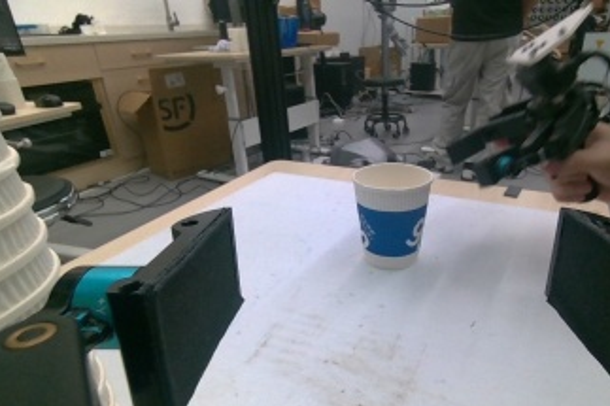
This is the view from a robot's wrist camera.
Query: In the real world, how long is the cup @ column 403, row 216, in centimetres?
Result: 10.9
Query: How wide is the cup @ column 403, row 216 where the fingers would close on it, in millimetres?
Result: 66
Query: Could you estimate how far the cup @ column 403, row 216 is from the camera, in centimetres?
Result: 38.8
